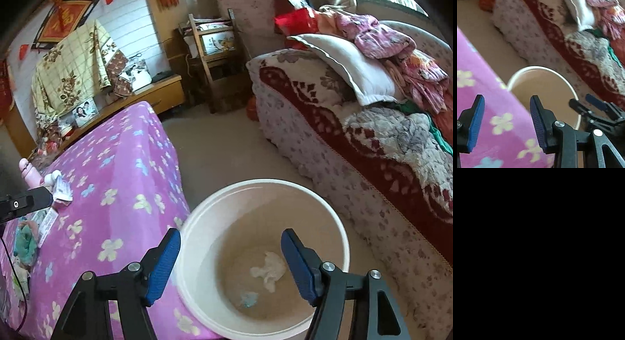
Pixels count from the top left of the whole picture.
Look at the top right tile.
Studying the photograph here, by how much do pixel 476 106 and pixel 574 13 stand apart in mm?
684

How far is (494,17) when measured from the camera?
89.3cm

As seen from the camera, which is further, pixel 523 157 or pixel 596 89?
pixel 596 89

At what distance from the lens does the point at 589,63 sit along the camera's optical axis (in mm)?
633

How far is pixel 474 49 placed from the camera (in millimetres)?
258

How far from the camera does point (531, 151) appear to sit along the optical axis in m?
0.21

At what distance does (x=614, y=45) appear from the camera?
830 millimetres

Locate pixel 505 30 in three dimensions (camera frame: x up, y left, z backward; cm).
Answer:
(39.5, 25.0, -89.5)

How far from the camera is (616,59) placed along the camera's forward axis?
0.78m

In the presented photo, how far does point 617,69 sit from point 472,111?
2.670 ft

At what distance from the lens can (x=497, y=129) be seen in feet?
0.67

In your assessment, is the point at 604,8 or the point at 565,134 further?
the point at 604,8

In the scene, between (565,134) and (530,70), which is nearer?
(565,134)

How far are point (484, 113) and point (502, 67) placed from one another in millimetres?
664

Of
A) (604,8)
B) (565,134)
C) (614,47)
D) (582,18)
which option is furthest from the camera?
(614,47)

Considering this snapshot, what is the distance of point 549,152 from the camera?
0.07 meters

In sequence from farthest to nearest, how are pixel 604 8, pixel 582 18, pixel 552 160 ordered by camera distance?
pixel 604 8, pixel 582 18, pixel 552 160

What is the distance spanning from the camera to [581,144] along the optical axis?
7.7cm

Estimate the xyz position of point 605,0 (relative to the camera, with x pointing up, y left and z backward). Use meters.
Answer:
(0.482, -0.442, -0.648)

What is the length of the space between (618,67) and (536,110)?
2.634 feet

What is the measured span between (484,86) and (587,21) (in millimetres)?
674

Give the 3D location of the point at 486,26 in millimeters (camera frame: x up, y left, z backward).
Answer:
(462, 427, -938)

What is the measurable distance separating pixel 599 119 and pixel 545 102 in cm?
37.7
